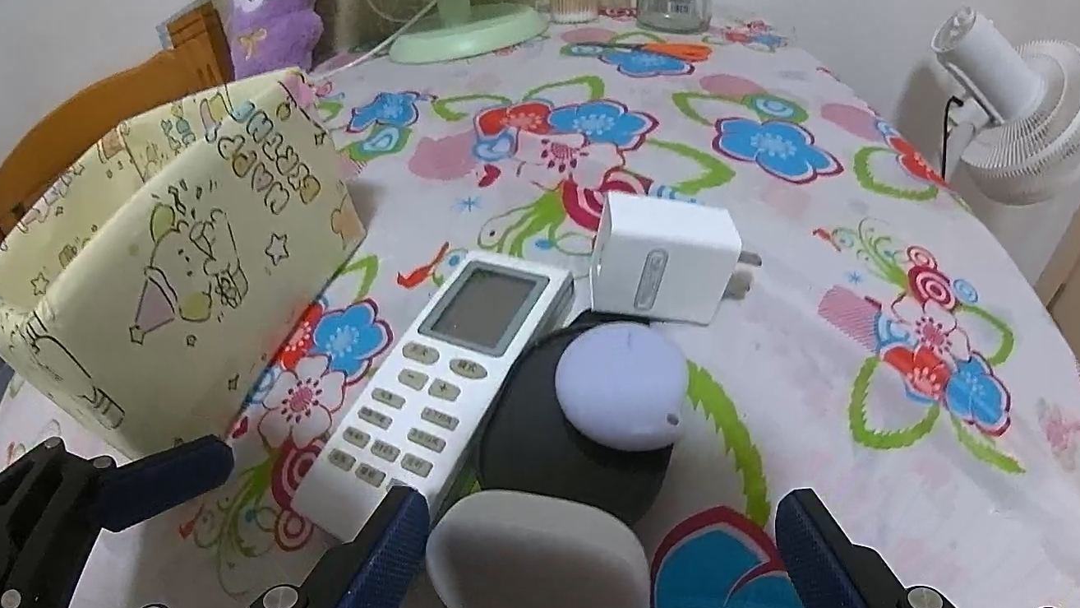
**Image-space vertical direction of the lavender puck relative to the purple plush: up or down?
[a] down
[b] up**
a

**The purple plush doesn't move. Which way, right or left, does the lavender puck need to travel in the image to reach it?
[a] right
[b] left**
b

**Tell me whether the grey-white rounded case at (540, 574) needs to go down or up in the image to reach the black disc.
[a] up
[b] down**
a

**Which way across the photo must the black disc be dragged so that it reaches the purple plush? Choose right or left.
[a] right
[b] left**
b

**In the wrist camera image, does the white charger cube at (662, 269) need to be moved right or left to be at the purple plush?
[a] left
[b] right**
a

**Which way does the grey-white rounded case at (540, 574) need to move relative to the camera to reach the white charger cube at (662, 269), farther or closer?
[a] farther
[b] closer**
a

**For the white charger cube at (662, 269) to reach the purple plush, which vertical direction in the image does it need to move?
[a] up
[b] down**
a

